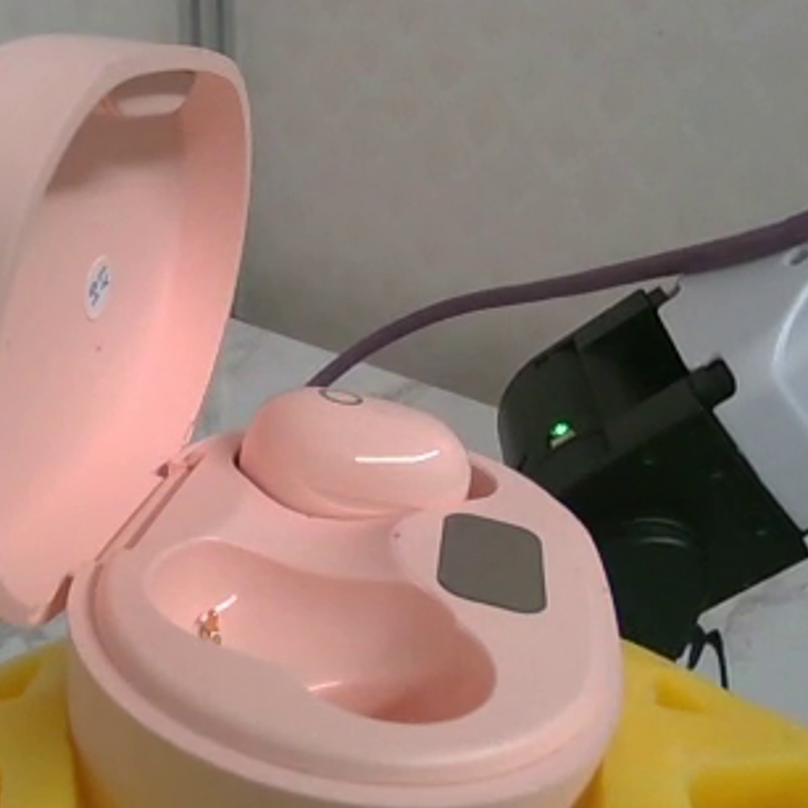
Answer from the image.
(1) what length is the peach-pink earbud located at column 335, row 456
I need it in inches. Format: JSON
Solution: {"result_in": 0.8}
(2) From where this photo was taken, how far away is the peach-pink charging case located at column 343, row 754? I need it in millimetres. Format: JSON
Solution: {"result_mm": 57}
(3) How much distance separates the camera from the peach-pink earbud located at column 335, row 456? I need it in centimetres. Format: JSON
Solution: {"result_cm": 8.9}
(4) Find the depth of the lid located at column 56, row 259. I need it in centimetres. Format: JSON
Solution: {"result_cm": 8.2}
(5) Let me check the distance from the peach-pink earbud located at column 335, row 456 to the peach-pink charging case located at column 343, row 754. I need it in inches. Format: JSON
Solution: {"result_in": 1.4}
